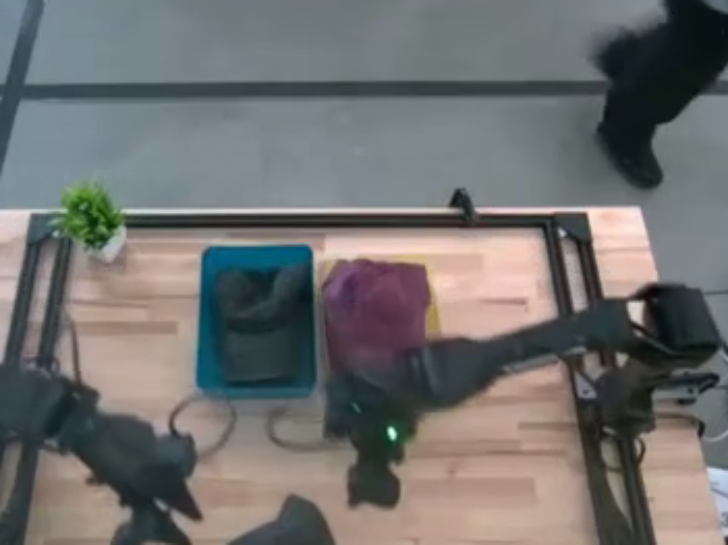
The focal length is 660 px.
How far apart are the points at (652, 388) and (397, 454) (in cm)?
33.3
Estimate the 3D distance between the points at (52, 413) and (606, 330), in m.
0.592
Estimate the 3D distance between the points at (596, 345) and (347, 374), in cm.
26.7
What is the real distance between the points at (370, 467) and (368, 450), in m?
0.040
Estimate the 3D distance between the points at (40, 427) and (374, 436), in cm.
39.5
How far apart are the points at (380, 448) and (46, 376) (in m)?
0.409
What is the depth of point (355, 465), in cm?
80.9
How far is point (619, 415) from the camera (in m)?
0.890
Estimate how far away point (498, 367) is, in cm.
72.5
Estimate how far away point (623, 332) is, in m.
0.656
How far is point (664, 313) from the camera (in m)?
0.685
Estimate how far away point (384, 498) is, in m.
0.783
